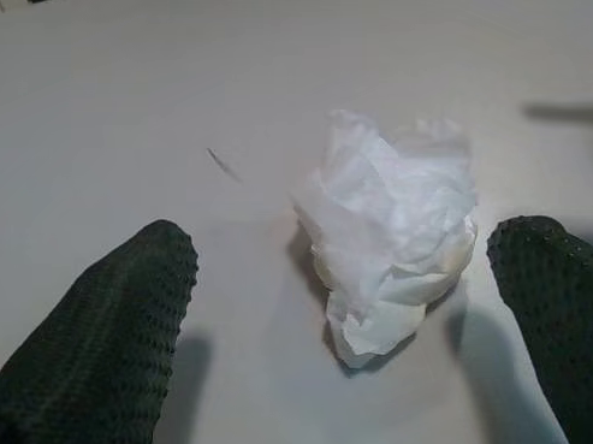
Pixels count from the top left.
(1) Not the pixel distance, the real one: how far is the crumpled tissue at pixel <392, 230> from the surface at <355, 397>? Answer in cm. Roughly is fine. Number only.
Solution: 4
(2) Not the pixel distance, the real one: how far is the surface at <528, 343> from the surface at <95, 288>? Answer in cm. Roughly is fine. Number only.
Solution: 7
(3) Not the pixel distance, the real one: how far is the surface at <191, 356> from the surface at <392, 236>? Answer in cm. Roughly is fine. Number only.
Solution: 6
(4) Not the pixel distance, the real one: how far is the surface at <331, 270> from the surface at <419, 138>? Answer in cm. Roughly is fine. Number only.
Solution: 5
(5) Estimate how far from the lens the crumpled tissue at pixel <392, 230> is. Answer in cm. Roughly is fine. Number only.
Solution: 12
